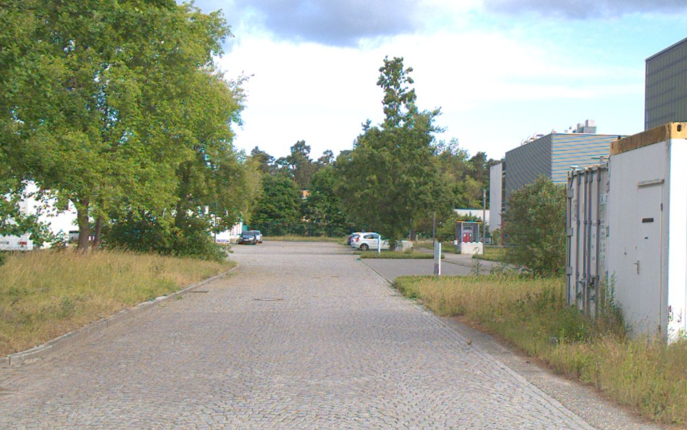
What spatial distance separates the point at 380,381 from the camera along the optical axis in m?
9.88

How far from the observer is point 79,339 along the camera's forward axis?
44.5 ft

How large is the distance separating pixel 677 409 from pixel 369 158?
56.4m

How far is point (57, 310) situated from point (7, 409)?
24.9 feet

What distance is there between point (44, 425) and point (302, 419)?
86.2 inches

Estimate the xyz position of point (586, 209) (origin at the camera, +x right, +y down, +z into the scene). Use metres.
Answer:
(3.96, -0.09, 14.79)

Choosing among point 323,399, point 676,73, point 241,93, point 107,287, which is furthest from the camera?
point 676,73

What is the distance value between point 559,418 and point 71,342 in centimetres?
783

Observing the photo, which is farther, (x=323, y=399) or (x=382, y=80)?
(x=382, y=80)

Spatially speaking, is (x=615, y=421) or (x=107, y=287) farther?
(x=107, y=287)

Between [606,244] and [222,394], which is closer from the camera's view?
[222,394]

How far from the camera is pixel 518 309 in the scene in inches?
626

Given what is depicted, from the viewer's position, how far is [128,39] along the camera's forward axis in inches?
465

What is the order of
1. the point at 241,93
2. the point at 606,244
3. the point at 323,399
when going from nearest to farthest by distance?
1. the point at 323,399
2. the point at 606,244
3. the point at 241,93

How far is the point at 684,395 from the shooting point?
27.7 ft

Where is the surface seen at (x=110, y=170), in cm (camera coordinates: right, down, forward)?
(-689, -125, 2698)

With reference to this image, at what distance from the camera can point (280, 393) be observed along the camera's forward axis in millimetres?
9130

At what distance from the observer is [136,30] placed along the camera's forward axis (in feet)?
37.9

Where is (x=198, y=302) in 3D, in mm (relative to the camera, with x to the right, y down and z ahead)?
(-3615, 2073, 22757)

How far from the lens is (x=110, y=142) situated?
2795 cm

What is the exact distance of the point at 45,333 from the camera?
13.1 m

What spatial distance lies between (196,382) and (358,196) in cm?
5454

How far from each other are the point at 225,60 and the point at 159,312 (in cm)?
1378
